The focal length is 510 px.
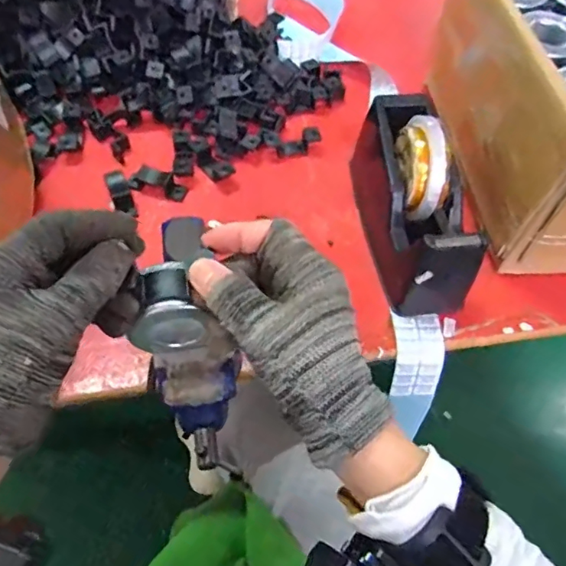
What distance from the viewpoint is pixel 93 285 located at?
265mm

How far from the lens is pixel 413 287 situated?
1.471ft

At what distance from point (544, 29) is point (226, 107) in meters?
0.324

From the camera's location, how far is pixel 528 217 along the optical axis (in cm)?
44.0

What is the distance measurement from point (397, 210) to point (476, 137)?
0.418ft

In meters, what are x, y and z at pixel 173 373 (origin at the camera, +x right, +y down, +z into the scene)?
(-0.073, 0.060, 0.341)

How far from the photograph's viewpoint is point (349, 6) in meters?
0.803

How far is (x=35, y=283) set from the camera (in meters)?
0.260

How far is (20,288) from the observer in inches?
9.99

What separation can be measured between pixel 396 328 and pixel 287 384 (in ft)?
0.789

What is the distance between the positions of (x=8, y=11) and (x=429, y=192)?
0.508m

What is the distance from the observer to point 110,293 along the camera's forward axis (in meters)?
0.272

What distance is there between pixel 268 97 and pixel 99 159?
0.681 ft

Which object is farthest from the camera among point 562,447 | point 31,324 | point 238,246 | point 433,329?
point 562,447

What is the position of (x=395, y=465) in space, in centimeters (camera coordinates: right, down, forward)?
(5.5, 9.0, 25.1)

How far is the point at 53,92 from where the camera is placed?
23.07 inches

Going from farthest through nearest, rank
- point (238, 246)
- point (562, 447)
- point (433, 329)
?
point (562, 447)
point (433, 329)
point (238, 246)

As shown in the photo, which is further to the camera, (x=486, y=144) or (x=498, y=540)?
(x=486, y=144)

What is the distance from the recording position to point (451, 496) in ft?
0.828

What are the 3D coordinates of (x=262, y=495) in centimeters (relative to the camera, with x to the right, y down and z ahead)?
(-2.0, 21.3, 51.4)

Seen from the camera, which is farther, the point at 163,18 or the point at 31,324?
the point at 163,18

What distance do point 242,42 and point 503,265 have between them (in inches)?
15.64

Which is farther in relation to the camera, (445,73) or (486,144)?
(445,73)
